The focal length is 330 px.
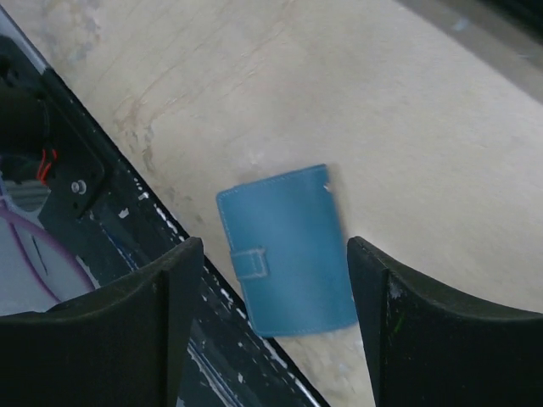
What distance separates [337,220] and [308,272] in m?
0.04

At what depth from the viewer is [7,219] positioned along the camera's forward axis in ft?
1.21

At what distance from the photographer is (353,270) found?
0.14 meters

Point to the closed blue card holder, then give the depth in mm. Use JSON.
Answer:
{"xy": [288, 254], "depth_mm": 210}

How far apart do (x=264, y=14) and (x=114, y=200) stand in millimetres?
204

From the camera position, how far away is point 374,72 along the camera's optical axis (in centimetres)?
20.2

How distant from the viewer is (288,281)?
0.693 ft

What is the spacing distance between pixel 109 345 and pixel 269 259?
0.496 ft

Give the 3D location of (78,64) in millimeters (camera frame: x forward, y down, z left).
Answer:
(306, -134, 185)

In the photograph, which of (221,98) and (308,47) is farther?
(221,98)

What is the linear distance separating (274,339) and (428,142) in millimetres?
179

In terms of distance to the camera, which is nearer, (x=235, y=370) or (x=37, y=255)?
(x=235, y=370)

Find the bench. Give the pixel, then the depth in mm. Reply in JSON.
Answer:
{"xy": [407, 127], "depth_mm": 199}

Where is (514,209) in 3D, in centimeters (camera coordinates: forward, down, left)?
(18.1, 0.1, -13.1)

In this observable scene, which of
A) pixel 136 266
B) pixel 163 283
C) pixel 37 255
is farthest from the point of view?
pixel 37 255

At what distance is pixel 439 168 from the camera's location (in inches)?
7.65

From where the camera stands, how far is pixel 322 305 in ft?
0.68

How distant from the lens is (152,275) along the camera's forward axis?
0.10 m

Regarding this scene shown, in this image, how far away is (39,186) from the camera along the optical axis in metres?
0.34
